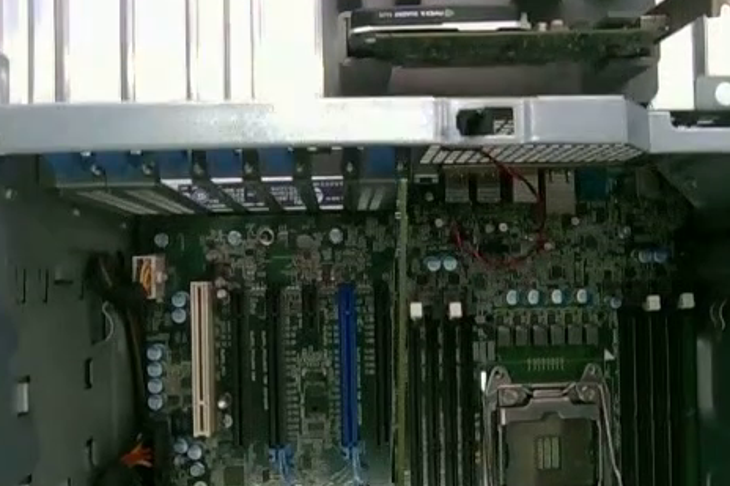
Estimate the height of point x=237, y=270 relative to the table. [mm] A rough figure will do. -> ~16 mm
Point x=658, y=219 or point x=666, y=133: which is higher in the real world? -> point x=666, y=133
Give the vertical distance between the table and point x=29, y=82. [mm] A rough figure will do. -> ~0 mm
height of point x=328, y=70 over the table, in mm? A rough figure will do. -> ~0 mm
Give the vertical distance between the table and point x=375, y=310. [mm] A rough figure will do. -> ~18 mm
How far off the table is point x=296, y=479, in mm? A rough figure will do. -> ~16 mm
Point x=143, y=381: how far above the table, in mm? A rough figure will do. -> ~17 mm
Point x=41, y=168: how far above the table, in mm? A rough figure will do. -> ~126 mm
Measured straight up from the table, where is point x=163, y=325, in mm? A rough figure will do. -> ~16 mm
